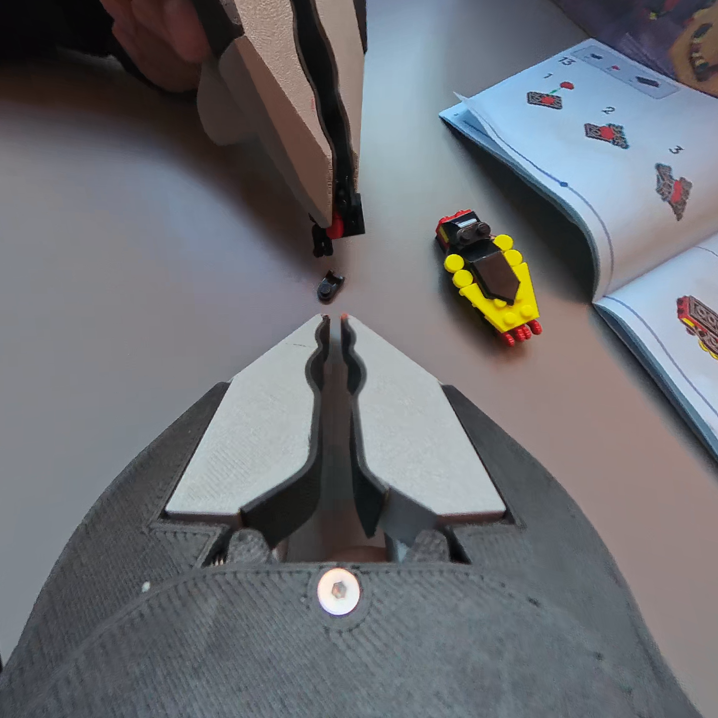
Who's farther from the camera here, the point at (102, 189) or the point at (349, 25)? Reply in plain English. The point at (102, 189) is more distant.
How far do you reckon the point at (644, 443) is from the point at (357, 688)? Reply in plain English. That's roughly 16.2 centimeters.
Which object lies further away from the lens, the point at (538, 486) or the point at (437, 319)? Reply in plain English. The point at (437, 319) is the farther one.
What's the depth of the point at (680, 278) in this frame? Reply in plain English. The depth is 16.5 centimeters.
